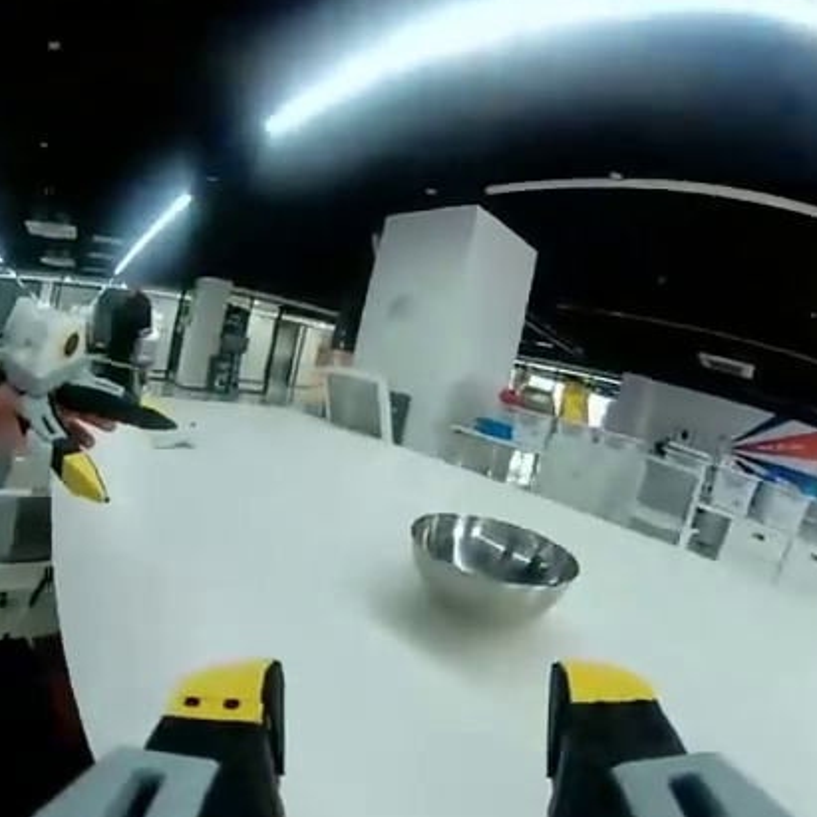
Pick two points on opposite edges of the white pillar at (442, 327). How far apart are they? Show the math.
Real size ~ 144.2 cm
Edges: (365, 310), (518, 345)
Size in the image = sqrt((518 - 365)**2 + (345 - 310)**2) = 157 px
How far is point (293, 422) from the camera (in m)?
1.649
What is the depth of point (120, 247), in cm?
447.8
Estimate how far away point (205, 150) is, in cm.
248.4
